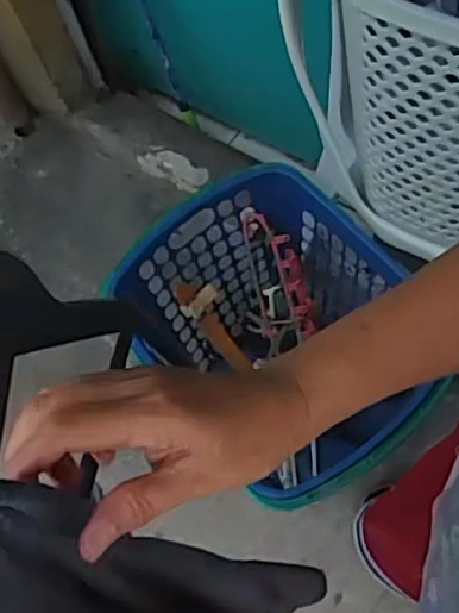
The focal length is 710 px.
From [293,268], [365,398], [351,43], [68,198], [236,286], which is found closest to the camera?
[365,398]

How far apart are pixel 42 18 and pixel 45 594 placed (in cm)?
127.1

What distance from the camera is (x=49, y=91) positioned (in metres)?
1.500

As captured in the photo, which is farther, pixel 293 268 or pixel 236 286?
pixel 236 286

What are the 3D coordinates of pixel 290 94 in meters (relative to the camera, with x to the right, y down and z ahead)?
(0.130, -0.446, 1.475)

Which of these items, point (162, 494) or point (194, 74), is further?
point (194, 74)

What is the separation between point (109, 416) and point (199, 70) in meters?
1.262

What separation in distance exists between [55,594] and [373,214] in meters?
0.819

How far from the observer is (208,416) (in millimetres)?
306

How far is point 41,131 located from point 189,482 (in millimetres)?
1473

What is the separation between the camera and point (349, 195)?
1.037 metres

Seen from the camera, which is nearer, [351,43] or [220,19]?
[351,43]

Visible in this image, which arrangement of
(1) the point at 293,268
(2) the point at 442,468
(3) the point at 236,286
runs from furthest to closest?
(3) the point at 236,286
(1) the point at 293,268
(2) the point at 442,468

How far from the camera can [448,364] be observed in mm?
370

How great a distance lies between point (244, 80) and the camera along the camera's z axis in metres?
1.447

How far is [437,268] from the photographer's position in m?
0.387

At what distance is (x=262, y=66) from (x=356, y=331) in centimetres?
117.8

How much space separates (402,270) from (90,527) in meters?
0.807

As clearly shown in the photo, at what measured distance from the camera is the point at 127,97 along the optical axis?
157.5 cm

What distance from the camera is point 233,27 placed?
4.479 ft

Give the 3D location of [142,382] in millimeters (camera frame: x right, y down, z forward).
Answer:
(-36, 32, 311)

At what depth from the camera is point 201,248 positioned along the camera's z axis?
112.7cm

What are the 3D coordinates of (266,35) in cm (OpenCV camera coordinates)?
(7.4, -53.5, 138.1)
